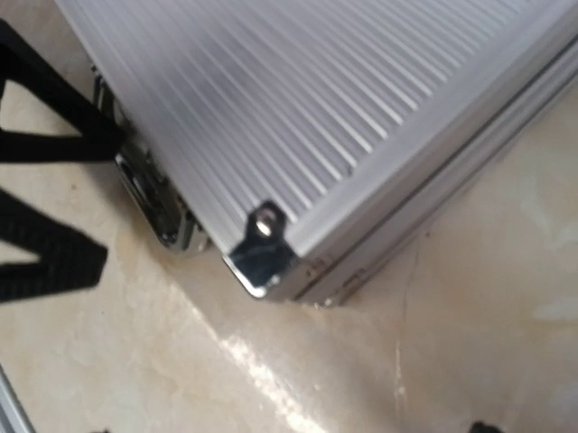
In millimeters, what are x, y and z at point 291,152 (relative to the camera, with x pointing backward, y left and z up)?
(-114, -2, 16)

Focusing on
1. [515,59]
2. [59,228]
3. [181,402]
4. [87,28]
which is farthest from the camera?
[181,402]

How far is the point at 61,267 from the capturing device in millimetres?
126

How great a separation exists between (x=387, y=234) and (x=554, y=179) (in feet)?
0.21

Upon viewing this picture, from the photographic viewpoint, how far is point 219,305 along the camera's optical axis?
183mm

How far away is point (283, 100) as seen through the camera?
11.9 cm

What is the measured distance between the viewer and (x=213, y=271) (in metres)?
0.19

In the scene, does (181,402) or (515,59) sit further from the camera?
(181,402)

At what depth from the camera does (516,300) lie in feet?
0.46

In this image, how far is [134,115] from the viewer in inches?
5.47

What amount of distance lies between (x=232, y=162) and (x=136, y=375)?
0.403 ft

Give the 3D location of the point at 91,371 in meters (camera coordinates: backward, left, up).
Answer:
(-0.203, 0.092, -0.074)

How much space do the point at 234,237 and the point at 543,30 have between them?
9.1 cm

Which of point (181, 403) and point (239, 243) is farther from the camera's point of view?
point (181, 403)

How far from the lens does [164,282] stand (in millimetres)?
197

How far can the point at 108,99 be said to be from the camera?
0.712 feet

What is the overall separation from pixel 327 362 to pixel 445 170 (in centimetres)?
8.2

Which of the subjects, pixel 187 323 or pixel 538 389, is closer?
pixel 538 389

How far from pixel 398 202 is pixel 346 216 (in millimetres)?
19

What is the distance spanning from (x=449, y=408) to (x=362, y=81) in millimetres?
108

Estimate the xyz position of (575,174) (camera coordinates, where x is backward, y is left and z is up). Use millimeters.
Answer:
(-140, -99, 14)

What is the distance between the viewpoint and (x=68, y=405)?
20.5 centimetres

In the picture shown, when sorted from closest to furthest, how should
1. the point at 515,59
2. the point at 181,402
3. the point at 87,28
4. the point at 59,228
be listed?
the point at 515,59 < the point at 59,228 < the point at 87,28 < the point at 181,402
